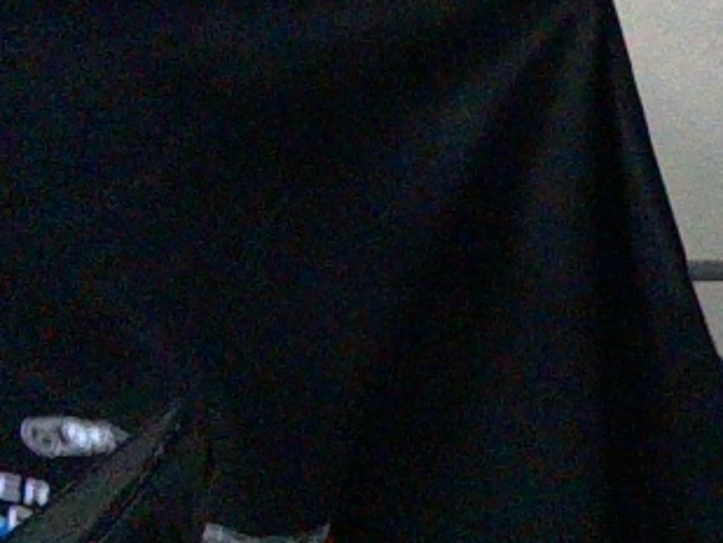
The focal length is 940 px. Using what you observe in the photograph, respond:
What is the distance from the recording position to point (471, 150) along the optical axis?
24.1 cm

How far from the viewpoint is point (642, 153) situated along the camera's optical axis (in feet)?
0.793

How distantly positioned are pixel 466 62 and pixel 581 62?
0.031 m

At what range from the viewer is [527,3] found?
0.757 feet

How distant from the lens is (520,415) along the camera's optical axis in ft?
0.892

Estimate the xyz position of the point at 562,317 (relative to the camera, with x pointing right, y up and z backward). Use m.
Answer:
(0.057, -0.013, -0.259)

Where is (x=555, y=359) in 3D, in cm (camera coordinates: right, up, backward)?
(5.6, -2.5, -26.4)

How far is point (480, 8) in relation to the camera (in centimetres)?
22.8

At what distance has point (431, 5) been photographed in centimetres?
22.5

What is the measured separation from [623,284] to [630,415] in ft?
0.132

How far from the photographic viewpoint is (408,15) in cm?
22.4

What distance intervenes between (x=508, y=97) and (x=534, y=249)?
4.3cm

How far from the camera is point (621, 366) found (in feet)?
0.868

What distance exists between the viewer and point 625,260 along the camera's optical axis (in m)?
0.253

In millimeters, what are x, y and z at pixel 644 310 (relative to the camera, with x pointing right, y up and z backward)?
(79, -11, -254)
